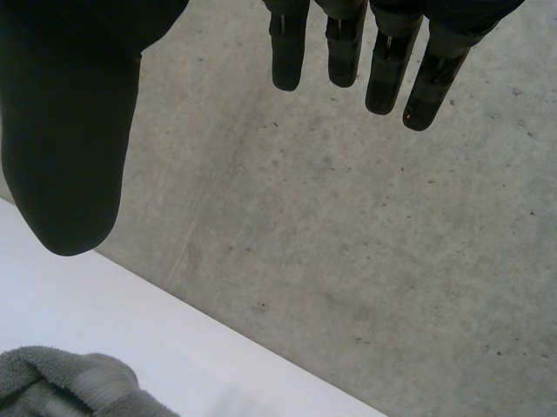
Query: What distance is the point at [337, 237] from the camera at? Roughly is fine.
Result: 68cm.
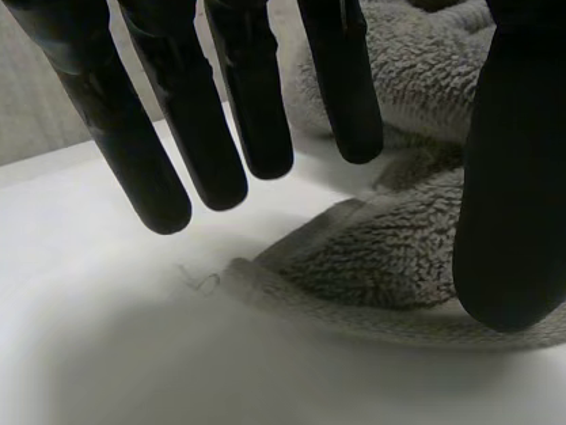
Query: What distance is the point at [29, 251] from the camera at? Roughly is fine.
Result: 26cm.
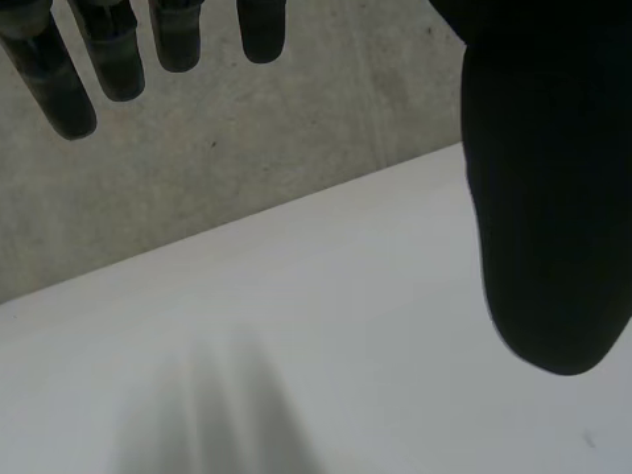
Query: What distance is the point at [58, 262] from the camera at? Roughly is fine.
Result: 62cm.
